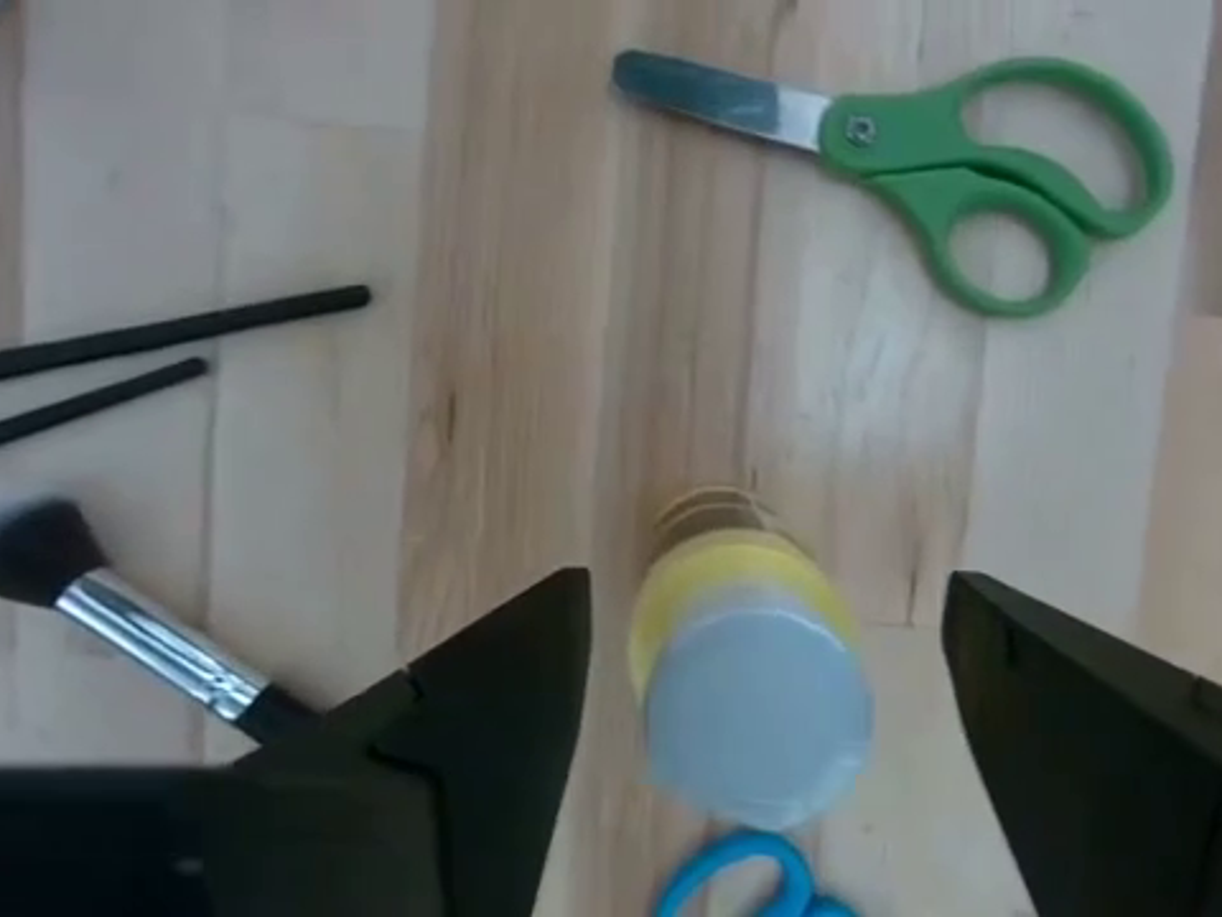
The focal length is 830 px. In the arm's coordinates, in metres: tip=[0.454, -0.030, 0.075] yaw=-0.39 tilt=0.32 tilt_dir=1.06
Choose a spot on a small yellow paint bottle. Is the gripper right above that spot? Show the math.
Small yellow paint bottle: at (752, 668)
Going straight down, the gripper lands at: (772, 601)
Gap right in the picture: about -0.004 m
Gap up in the picture: about -0.004 m
Picture right, in the arm's axes = (cos(yaw), sin(yaw)) = (cos(-0.39), sin(-0.39)) = (0.925, -0.380)
Picture up, in the arm's axes = (-sin(yaw), cos(yaw)) = (0.380, 0.925)
Move = gap right * picture right + gap up * picture up = -0.004 * (0.925, -0.380) + (-0.004) * (0.380, 0.925) = (-0.005, -0.002) m
Goal = tip + move = (0.454, -0.030) + (-0.005, -0.002) = (0.449, -0.032) m
Length of the move = sqrt((-0.005)^2 + (-0.002)^2) = 0.005 m
Lined up (within 0.02 m)? 0.005 < 0.02, so yes
